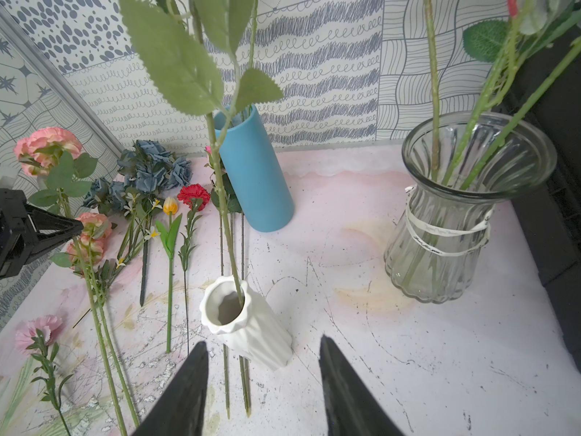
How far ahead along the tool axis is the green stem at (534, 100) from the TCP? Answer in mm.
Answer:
about 144 mm
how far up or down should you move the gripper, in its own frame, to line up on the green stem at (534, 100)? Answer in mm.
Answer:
up: 76 mm
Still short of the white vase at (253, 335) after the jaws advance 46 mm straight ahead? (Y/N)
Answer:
Y
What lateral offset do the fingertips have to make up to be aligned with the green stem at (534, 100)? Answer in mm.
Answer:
right: 211 mm
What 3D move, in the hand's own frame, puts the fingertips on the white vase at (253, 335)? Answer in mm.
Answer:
left: 8 mm / down: 115 mm / forward: 99 mm
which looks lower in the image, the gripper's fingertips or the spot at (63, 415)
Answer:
the spot at (63, 415)
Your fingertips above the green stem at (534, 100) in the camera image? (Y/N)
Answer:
N
